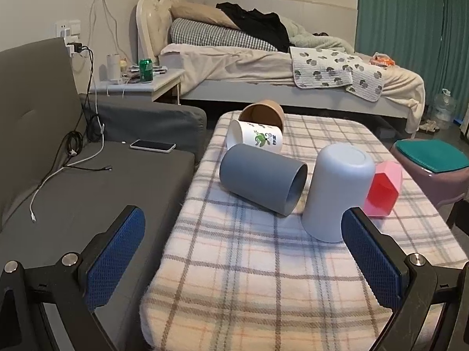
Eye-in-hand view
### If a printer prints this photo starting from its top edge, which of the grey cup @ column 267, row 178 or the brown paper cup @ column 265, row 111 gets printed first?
The brown paper cup.

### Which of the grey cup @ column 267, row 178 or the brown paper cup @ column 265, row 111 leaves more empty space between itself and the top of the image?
The grey cup.

